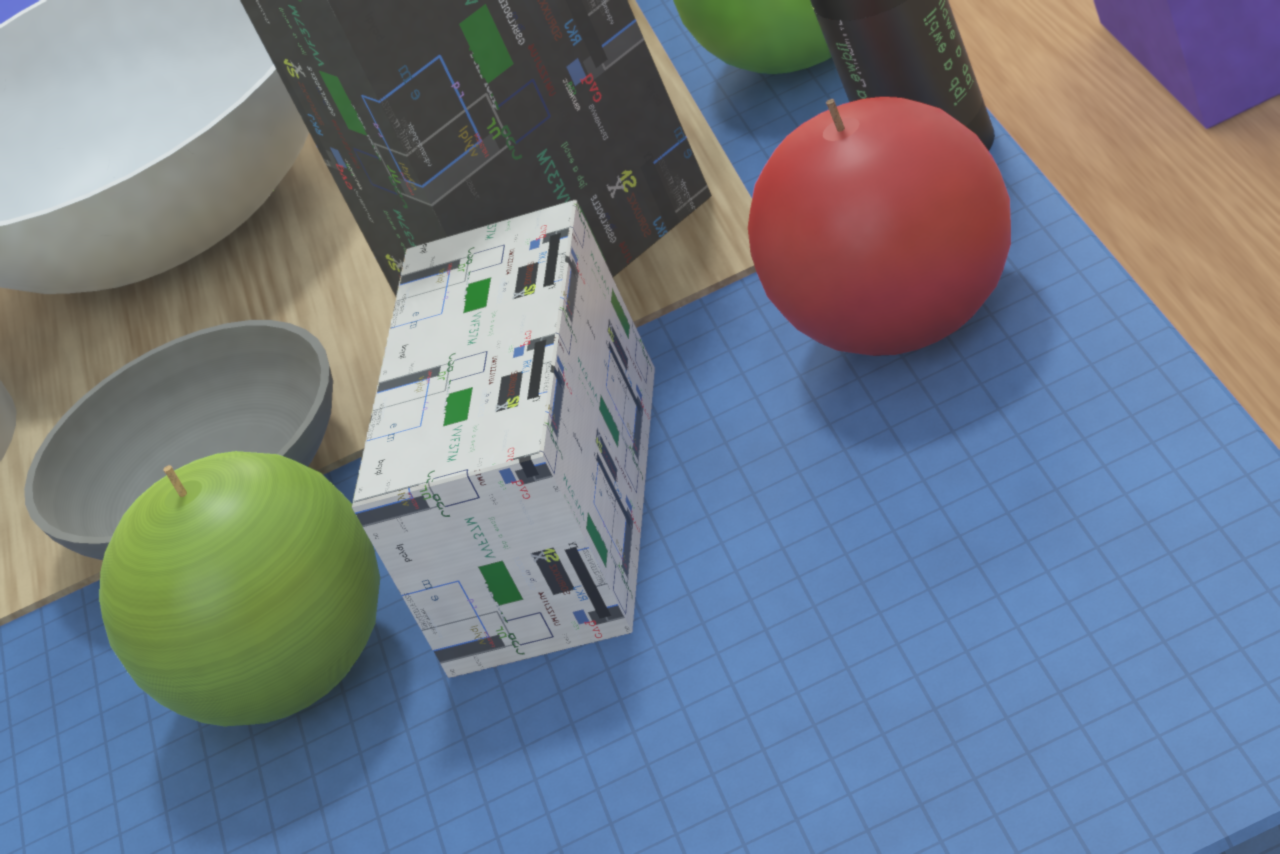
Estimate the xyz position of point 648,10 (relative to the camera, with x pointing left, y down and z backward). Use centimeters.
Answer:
(-0.3, -16.4, -111.4)

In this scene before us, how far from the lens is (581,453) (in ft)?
2.677

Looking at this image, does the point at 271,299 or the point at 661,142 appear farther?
the point at 271,299

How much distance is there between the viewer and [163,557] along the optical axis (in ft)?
2.649

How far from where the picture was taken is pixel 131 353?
104.9 cm

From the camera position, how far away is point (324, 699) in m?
0.849

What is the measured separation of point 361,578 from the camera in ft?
2.709

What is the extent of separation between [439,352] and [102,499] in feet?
0.588

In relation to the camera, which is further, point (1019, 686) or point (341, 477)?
point (341, 477)

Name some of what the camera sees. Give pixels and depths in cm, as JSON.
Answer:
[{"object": "bowl", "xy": [121, 116], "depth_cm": 116.9}]

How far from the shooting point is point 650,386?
0.908m

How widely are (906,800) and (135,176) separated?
419mm

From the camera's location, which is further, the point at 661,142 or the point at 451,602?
the point at 661,142

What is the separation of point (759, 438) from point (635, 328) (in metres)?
0.065

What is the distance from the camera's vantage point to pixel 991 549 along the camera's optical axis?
2.592 ft

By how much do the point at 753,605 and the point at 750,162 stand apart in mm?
237

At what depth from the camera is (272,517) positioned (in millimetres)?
810

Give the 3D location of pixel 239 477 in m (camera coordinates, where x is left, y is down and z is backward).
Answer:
(0.116, 0.015, -0.821)
